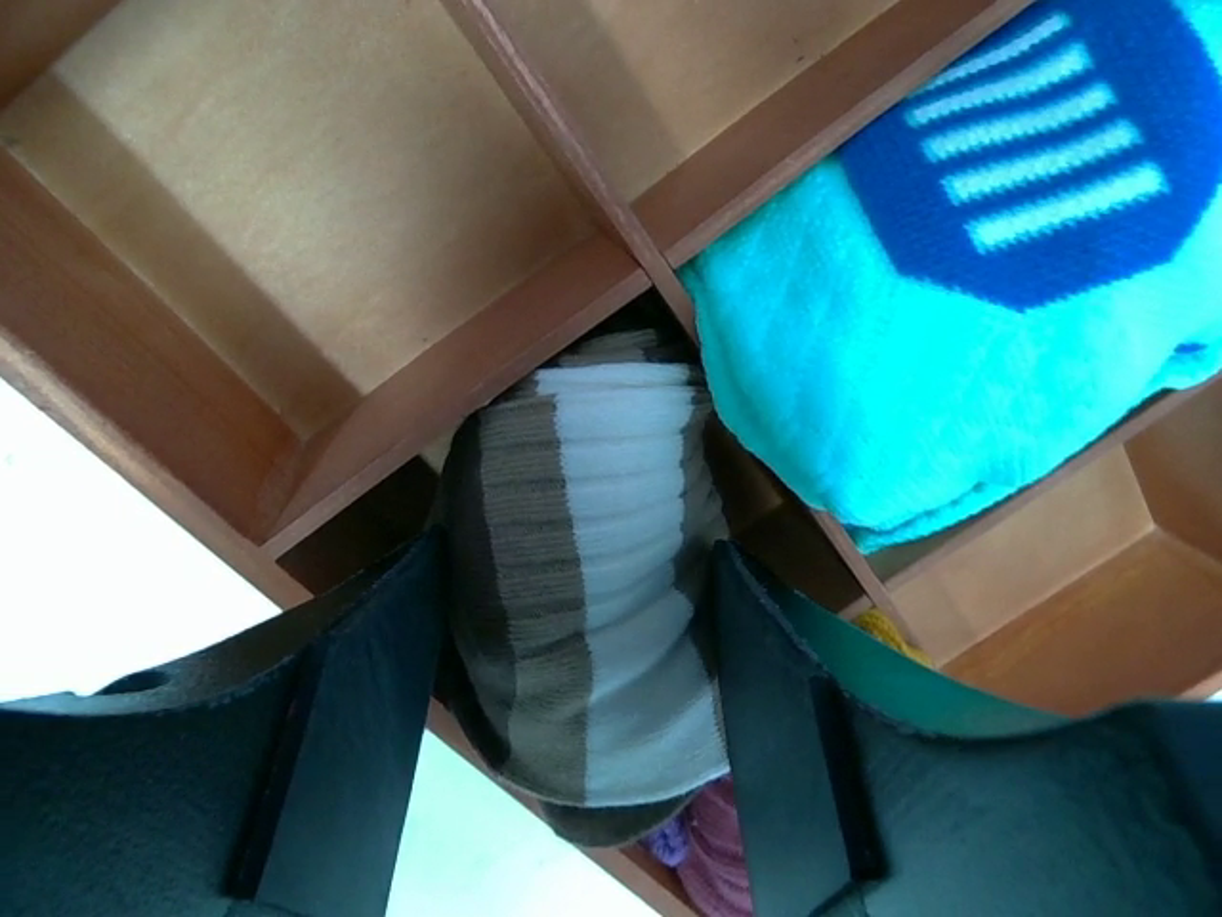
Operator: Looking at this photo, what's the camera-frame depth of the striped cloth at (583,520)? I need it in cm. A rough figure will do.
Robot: Its depth is about 12 centimeters.
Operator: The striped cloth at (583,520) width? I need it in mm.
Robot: The striped cloth at (583,520): about 45 millimeters.
